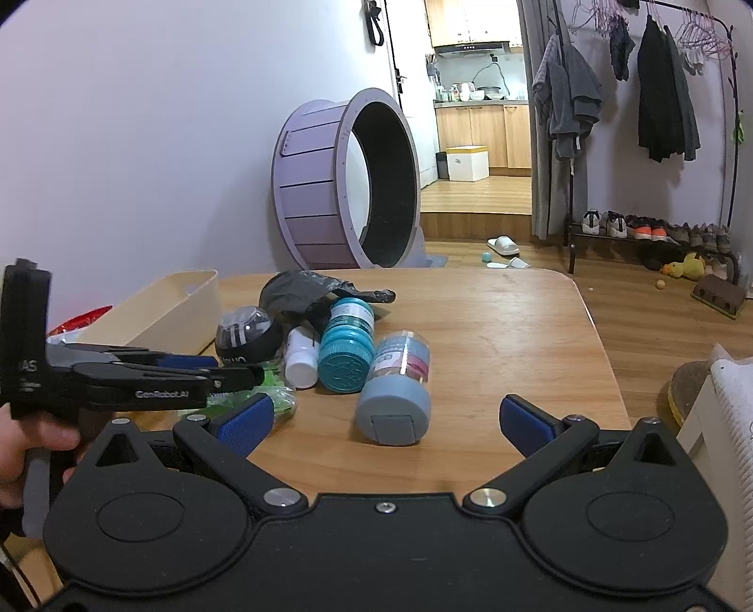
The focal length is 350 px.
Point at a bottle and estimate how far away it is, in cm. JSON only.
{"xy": [393, 408], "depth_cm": 21.3}
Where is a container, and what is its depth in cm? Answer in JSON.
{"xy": [466, 162], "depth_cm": 287.6}
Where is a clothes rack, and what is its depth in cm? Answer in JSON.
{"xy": [573, 230], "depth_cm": 157.3}
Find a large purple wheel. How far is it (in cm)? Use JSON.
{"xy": [312, 209], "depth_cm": 113.3}
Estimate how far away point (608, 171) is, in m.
1.513
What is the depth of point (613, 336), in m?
1.078
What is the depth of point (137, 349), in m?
0.248
